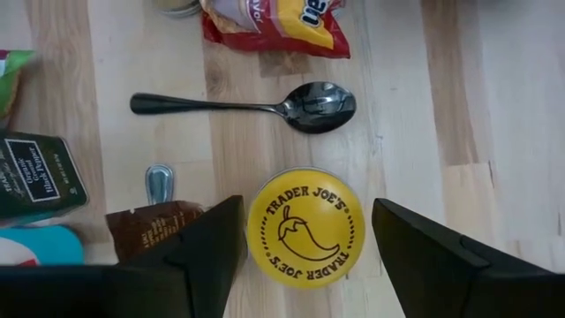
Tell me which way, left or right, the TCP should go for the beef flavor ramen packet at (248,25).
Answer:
left
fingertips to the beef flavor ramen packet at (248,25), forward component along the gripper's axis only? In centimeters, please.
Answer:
11.8 centimeters
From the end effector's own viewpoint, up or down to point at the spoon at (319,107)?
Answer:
up
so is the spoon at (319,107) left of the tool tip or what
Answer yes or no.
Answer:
no
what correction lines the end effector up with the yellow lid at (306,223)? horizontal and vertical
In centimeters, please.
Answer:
0.1 centimeters left; 0.8 centimeters down
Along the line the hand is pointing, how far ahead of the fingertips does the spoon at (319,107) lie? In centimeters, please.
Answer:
11.0 centimeters
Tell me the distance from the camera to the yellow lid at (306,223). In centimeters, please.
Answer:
11.5 centimeters
